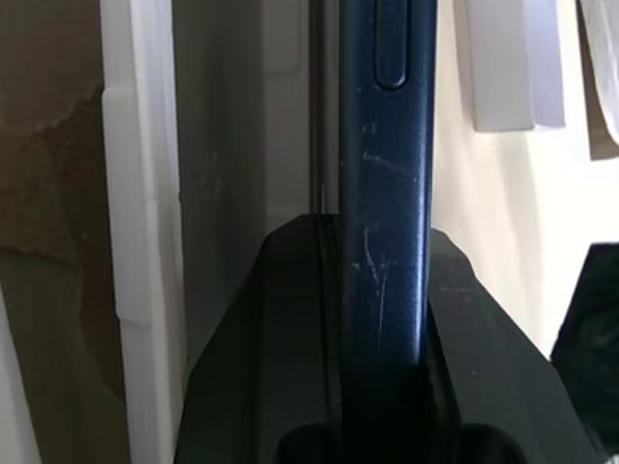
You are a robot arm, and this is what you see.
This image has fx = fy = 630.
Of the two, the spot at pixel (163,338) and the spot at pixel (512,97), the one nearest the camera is the spot at pixel (163,338).
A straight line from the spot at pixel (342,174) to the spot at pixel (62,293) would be 2 inches long.
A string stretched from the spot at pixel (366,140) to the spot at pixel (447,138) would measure 8 inches.
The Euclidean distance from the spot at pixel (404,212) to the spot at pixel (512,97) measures 10 inches.
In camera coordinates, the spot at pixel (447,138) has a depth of 10 inches.
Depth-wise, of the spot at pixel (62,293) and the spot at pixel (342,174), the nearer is the spot at pixel (342,174).
